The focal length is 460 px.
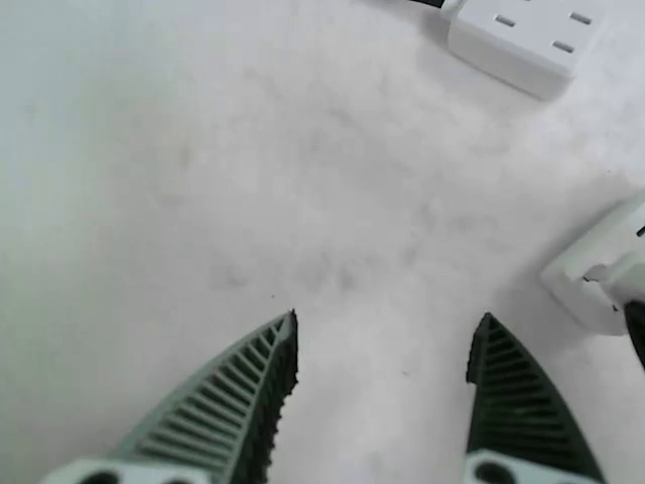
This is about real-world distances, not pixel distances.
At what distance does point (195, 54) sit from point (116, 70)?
31 mm

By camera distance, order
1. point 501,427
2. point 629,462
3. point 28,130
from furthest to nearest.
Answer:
point 28,130 → point 629,462 → point 501,427

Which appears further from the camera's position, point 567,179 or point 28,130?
point 28,130

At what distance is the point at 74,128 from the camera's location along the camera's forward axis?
173 millimetres

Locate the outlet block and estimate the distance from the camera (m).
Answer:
(524, 35), 0.148 m

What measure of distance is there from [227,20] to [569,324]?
159mm

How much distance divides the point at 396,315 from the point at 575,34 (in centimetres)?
10.7

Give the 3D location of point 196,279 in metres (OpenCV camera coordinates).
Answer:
(-0.041, 0.015, 0.163)

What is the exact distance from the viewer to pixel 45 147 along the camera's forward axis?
174 millimetres

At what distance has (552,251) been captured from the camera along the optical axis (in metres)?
0.152

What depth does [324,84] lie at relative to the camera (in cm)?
16.4

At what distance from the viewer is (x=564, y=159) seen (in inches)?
6.04

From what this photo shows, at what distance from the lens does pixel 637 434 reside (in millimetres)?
146

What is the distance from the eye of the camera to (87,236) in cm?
16.9

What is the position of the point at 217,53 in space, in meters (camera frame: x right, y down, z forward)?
(-0.035, -0.067, 0.170)

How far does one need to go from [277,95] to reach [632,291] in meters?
0.132

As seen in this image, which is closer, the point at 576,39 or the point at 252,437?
the point at 252,437

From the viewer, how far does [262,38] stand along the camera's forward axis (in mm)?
168
